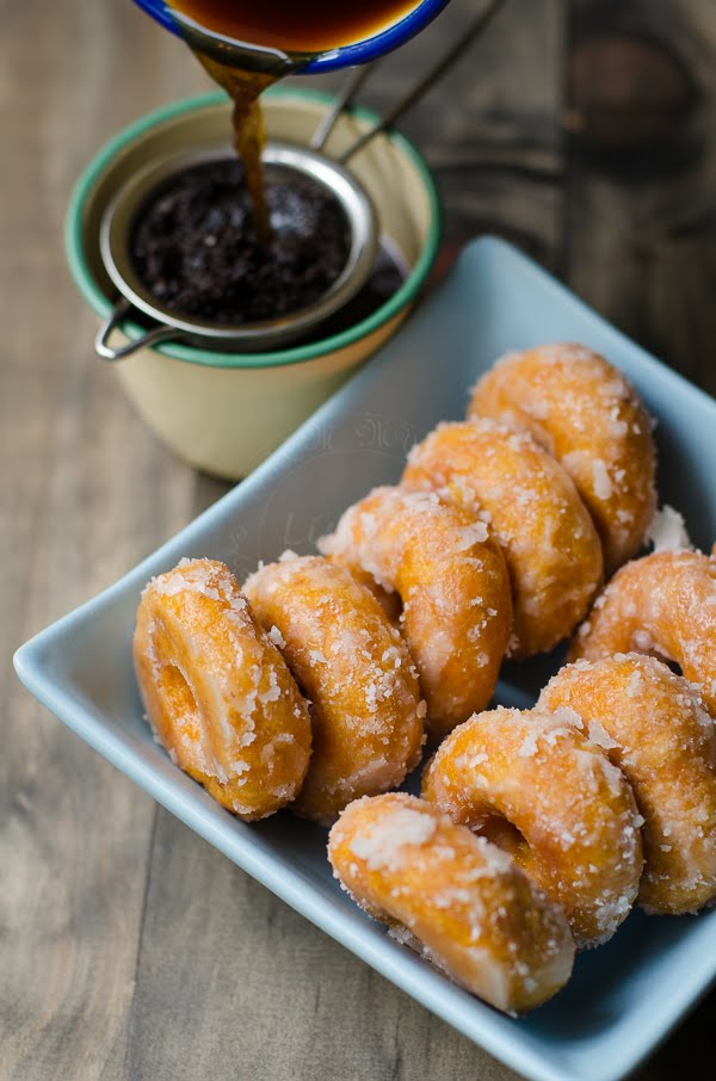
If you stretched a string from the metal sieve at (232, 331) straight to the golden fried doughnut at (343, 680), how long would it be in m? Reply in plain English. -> Looks like 0.102 m.
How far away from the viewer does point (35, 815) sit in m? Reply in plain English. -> 0.484 m or so.
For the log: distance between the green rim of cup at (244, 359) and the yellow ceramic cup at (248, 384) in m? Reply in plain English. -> Somewhere around 0.011 m.
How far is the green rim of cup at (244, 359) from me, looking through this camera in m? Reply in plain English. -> It's roughly 0.479 m from the lens.
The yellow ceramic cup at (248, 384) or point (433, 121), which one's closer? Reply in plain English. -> The yellow ceramic cup at (248, 384), by the look of it.
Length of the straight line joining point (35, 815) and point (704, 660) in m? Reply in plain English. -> It's about 0.168 m.
